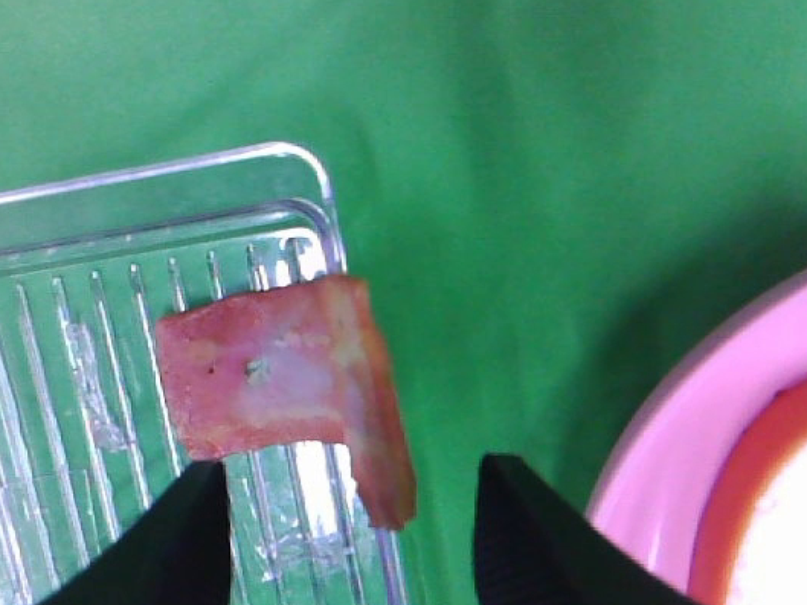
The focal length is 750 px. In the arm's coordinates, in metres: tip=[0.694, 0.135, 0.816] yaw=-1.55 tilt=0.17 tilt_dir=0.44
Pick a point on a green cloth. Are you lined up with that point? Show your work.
Green cloth: pixel (580, 168)
Going straight down, the gripper lands at: (348, 497)
Offset right in the image ≈ 0.053 m
Offset up in the image ≈ 0.054 m
Image right, in the arm's axes = (cos(yaw), sin(yaw)) = (cos(-1.55), sin(-1.55)) = (0.021, -1.000)
Image up, in the arm's axes = (-sin(yaw), cos(yaw)) = (1.000, 0.021)
Move = offset right × image right + offset up × image up = 0.053 × (0.021, -1.000) + 0.054 × (1.000, 0.021) = (0.055, -0.052) m
New position = tip + move = (0.694, 0.135) + (0.055, -0.052) = (0.749, 0.083) m
Length of the move = √(0.055² + (-0.052)²) = 0.076 m
Lined up (within 0.02 m)? 0.076 ≥ 0.02, so no
